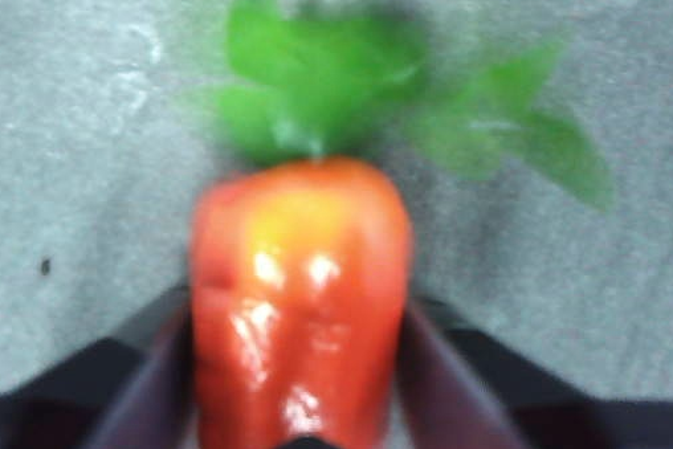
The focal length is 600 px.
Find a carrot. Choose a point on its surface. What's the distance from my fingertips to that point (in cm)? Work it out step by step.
Where the fingertips would meet: at (297, 282), depth ≈ 13.4 cm
Carrot: at (301, 236), depth ≈ 9.8 cm
Forward = object depth - fingertip depth = 9.8 - 13.4 = -3.6 cm
Right of the fingertips ≈ 0.1 cm
Down from the fingertips ≈ -1.5 cm
Distance = √(forward² + right² + down²) = √((-3.6)² + 0.1² + (-1.5)²) = 3.9 cm
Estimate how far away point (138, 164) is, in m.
0.14
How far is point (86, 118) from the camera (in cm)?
14.5
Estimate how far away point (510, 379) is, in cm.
8.6
